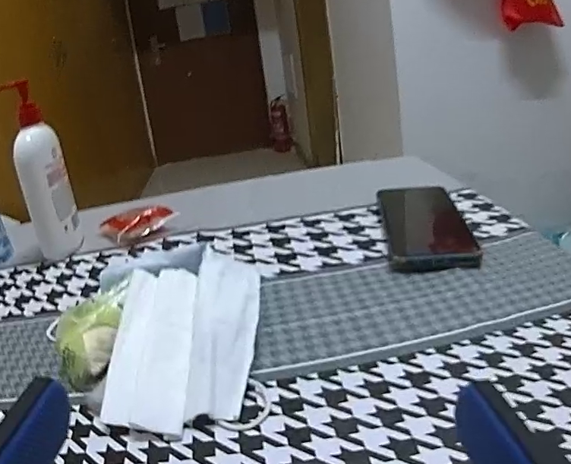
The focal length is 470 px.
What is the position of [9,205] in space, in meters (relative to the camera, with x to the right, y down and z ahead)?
(-0.971, -0.101, 1.438)

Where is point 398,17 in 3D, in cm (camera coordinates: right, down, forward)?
(34.4, -64.4, 127.1)

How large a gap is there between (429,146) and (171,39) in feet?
9.606

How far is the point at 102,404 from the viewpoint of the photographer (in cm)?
24.4

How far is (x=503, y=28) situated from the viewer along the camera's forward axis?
130.6 centimetres

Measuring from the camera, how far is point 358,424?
224mm

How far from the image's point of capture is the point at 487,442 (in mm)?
89

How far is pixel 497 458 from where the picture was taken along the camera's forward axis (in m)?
0.084

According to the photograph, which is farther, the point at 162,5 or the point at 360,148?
the point at 162,5

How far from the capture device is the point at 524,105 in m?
1.412

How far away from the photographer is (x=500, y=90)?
138.5 cm

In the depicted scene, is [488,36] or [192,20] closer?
[488,36]

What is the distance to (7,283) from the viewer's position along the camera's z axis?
433 mm

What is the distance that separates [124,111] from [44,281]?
2952mm

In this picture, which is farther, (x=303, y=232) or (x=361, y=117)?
(x=361, y=117)

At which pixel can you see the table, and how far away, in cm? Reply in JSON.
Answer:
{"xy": [337, 459], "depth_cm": 20.5}

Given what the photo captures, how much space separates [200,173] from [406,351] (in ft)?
11.311

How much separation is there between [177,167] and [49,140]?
138.11 inches
